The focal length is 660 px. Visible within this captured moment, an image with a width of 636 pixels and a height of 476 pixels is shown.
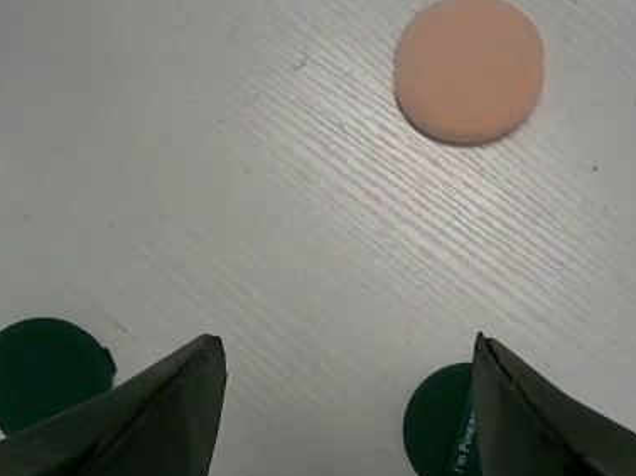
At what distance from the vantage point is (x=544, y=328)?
9.77 inches

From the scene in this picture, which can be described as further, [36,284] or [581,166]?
[36,284]

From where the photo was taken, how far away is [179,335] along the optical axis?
0.882 ft

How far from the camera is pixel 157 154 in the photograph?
28.0cm

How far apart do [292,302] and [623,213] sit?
135mm

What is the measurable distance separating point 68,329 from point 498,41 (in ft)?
0.677

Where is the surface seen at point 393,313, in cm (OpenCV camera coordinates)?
(3.0, 3.0, 25.7)

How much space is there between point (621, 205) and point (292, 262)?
0.131 meters

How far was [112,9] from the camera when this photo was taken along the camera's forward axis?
0.954 feet

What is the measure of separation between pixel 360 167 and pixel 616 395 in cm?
13.4

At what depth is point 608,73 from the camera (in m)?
0.257

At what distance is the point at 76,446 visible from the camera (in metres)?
0.085

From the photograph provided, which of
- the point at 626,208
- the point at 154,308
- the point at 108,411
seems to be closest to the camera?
the point at 108,411

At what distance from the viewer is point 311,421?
257mm

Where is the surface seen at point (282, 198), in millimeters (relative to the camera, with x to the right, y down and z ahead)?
(-14, -16, 270)

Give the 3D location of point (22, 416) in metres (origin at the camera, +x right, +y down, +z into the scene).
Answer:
(-0.117, 0.071, 0.268)

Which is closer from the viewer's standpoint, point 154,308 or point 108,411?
point 108,411

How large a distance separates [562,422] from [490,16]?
20.8 centimetres

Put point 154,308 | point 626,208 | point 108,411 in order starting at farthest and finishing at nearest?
point 154,308, point 626,208, point 108,411

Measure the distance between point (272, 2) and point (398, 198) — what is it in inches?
3.84

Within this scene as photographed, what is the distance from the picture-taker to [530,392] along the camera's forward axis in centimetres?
10.5

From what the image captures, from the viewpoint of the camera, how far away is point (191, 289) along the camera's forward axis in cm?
27.0

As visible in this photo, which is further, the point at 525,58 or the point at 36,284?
the point at 36,284
